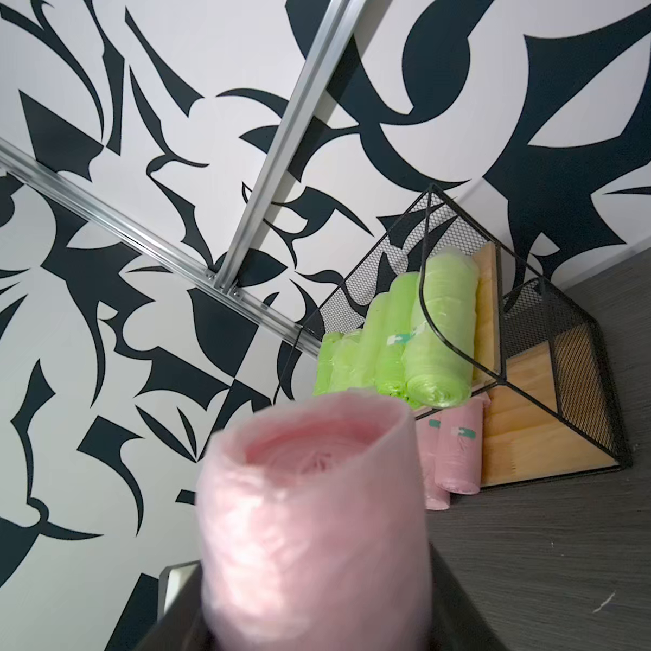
forward gap from fingertips along the approach axis to the pink roll at column 460, row 446 - 27.1 cm
approach-axis distance from the fingertips to the green-labelled roll at column 438, row 374 - 17.2 cm
sideways move to the green-labelled roll at column 438, row 374 - Right: 8.3 cm
the pink roll at column 460, row 446 left or right of hand - Right
